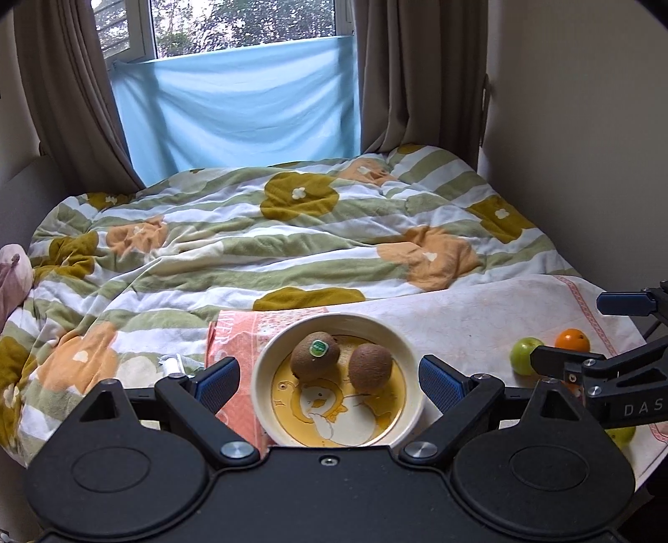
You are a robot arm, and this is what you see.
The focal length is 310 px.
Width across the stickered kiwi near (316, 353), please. 6.4 cm, roughly.
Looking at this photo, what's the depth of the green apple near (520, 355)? The camera is 34.0 cm from the green apple near (520, 355).
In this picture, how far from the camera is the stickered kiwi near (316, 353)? Maybe 35.3 cm.
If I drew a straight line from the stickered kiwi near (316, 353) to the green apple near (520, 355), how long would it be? Looks like 26.1 cm.
